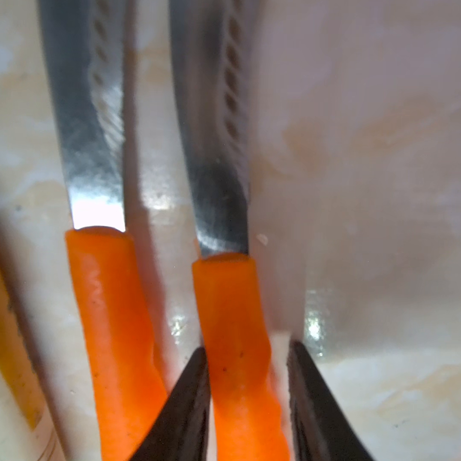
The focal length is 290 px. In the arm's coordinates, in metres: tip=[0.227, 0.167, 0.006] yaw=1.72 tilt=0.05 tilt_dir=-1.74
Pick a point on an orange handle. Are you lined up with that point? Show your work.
Orange handle: pixel (252, 443)
Where the gripper would land: (252, 364)
Offset right in the image ≈ 0.001 m
Offset up in the image ≈ -0.012 m
Image right, in the arm's axes = (cos(yaw), sin(yaw)) = (cos(1.72), sin(1.72)) = (-0.149, 0.989)
Image up, in the arm's axes = (-sin(yaw), cos(yaw)) = (-0.989, -0.149)
Move = offset right × image right + offset up × image up = 0.001 × (-0.149, 0.989) + (-0.012) × (-0.989, -0.149) = (0.012, 0.003) m
Goal = tip + move = (0.227, 0.167) + (0.012, 0.003) = (0.239, 0.170) m
Length of the move = √(0.012² + 0.003²) = 0.012 m
Lined up (within 0.02 m)? 0.012 < 0.02, so yes
